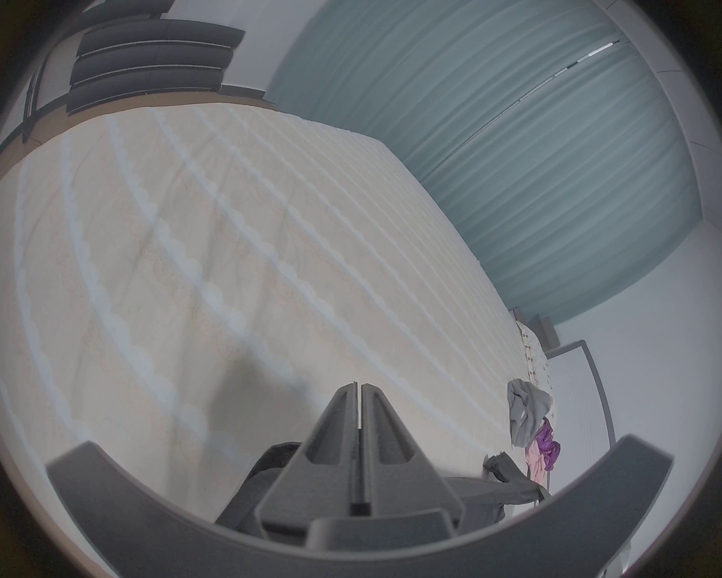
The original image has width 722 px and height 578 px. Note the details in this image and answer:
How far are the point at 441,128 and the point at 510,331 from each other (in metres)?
1.306

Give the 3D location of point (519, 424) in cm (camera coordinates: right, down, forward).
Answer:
(46.4, 39.1, 39.2)

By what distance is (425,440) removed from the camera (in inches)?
8.23

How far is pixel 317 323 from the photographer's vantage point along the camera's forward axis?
196 millimetres

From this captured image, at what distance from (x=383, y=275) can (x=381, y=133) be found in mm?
1364

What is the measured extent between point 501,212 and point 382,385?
4.780 feet

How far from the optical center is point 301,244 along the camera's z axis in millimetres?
229

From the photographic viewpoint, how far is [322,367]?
0.583 feet

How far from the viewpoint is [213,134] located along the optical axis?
0.207 meters

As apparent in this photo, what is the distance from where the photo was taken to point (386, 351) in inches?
9.48

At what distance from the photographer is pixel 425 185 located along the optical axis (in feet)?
4.074

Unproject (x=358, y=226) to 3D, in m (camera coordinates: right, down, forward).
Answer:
(-0.002, -0.109, 0.331)

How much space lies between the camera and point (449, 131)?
970mm

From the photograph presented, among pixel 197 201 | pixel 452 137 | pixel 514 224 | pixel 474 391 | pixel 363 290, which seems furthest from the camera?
pixel 514 224

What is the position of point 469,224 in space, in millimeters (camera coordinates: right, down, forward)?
(790, -465, 1253)

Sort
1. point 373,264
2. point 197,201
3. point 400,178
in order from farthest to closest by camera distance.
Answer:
point 400,178 > point 373,264 > point 197,201

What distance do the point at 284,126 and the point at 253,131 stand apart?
0.376 ft

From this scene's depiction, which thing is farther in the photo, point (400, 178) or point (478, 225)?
point (478, 225)

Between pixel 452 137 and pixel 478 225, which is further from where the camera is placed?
pixel 478 225

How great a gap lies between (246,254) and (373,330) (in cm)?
17.0

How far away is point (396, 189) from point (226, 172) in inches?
20.90

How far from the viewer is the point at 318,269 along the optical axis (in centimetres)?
22.9

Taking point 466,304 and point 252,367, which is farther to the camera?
point 466,304
